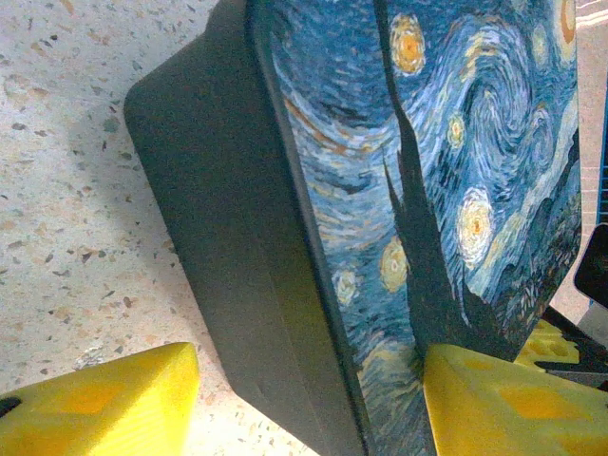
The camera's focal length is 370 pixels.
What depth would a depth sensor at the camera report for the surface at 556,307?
43 centimetres
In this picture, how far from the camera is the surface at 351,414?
8 centimetres
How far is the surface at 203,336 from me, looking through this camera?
13 centimetres
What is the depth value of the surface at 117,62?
11 centimetres
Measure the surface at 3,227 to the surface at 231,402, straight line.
10 centimetres
